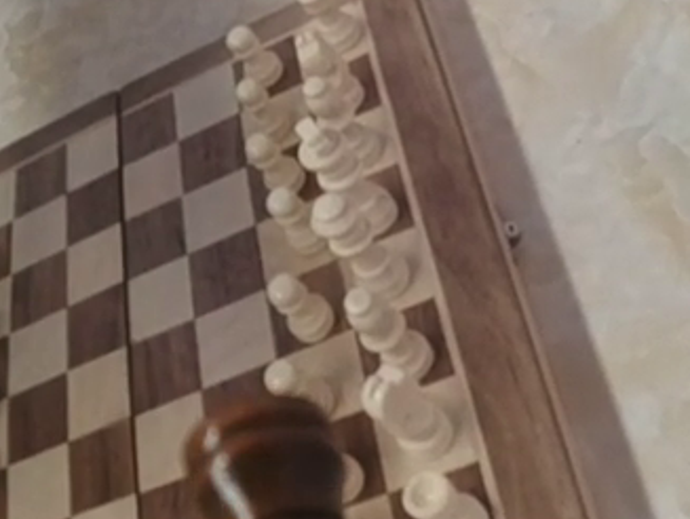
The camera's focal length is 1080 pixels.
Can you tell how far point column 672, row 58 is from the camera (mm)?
393
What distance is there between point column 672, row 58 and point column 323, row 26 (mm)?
138
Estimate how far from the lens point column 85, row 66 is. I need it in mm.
551
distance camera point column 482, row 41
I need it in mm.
439
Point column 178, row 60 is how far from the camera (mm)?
478
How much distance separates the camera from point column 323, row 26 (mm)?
429
